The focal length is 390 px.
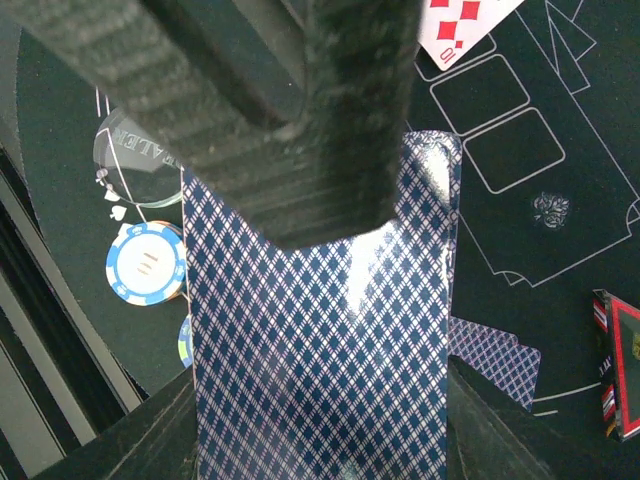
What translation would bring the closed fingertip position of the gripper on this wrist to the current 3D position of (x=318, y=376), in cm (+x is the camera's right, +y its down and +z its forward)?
(-0.2, -0.4, -1.0)

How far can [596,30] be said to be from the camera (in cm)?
21.3

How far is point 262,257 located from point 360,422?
42 millimetres

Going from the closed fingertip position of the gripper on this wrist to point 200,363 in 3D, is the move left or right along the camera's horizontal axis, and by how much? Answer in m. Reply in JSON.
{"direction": "left", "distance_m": 0.027}

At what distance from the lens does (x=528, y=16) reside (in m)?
0.22

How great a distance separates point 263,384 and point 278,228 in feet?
0.17

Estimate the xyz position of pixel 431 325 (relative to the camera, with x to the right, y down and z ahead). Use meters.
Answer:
(0.025, 0.018, 0.084)

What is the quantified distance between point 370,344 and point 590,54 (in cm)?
22.5

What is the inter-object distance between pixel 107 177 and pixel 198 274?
157 millimetres

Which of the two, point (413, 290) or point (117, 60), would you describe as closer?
point (117, 60)

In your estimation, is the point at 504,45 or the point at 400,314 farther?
the point at 504,45

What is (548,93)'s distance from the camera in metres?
0.21

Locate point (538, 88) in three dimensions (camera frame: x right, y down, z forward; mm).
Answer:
(121, -83, 210)

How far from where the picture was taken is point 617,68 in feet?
0.69

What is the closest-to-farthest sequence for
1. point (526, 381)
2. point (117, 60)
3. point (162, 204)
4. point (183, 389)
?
point (117, 60) → point (183, 389) → point (526, 381) → point (162, 204)

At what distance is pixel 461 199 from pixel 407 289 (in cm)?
13.4

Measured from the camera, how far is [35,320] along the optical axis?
0.21 meters

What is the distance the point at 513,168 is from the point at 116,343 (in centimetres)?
22.4

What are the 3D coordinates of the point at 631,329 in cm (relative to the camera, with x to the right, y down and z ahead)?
(14.7, 4.1, 18.0)

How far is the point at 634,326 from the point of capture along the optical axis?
18.0 cm

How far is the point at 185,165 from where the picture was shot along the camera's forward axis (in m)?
0.04

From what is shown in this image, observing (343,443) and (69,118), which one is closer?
(343,443)

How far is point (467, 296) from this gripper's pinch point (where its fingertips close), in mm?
124

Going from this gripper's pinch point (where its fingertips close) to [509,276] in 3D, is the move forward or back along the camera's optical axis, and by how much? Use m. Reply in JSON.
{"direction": "forward", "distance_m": 0.101}

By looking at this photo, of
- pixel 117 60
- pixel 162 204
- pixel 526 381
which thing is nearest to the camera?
pixel 117 60

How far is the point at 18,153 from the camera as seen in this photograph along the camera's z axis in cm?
23.1

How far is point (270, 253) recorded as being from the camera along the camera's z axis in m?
0.08
